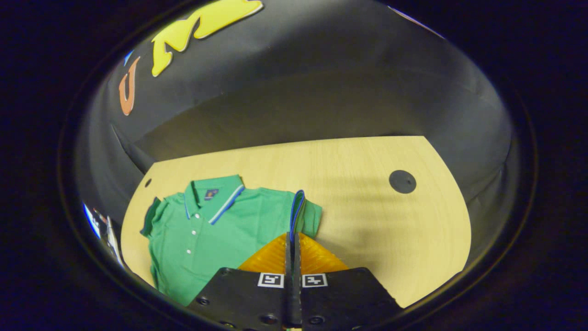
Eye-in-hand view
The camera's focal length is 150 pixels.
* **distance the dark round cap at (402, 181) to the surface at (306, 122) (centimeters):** 22.8
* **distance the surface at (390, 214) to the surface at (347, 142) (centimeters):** 20.5
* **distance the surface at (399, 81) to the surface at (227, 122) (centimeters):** 36.2
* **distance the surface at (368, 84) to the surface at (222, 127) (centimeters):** 32.4
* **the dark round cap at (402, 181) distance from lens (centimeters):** 20.8
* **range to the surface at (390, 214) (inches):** 6.9
